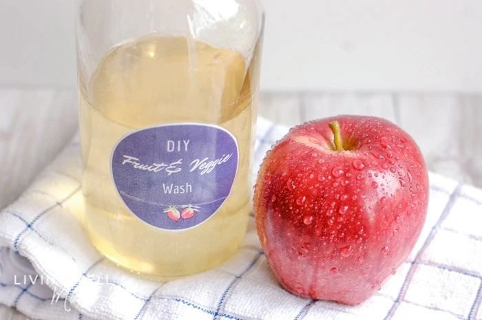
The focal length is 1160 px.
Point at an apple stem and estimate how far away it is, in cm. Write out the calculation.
Position in the image: (337, 135)
Edges: (334, 121), (339, 151)
Span in pixels = sqrt((339 - 334)^2 + (151 - 121)^2) = 30 px
Physical span ≈ 1.3 cm
Distance = focal length * physical span / span in pixels = 1160 * 1.3 / 30 = 50.3 cm
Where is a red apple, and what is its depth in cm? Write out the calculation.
Position in the image: (341, 206)
Edges: (301, 296), (379, 118)
Span in pixels = sqrt((379 - 301)^2 + (296 - 118)^2) = 194 px
Physical span ≈ 8.3 cm
Distance = focal length * physical span / span in pixels = 1160 * 8.3 / 194 = 49.6 cm
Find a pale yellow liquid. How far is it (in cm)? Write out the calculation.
Position in the image: (151, 102)
Edges: (153, 276), (174, 38)
Span in pixels = sqrt((174 - 153)^2 + (276 - 38)^2) = 239 px
Physical span ≈ 10.8 cm
Distance = focal length * physical span / span in pixels = 1160 * 10.8 / 239 = 52.4 cm
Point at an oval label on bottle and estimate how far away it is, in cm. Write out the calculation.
Position in the image: (175, 173)
Edges: (115, 182), (237, 162)
Span in pixels = sqrt((237 - 115)^2 + (182 - 162)^2) = 124 px
Physical span ≈ 5.4 cm
Distance = focal length * physical span / span in pixels = 1160 * 5.4 / 124 = 50.5 cm
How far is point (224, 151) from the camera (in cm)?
50.9
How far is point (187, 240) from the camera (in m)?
0.527
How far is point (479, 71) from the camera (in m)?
0.696
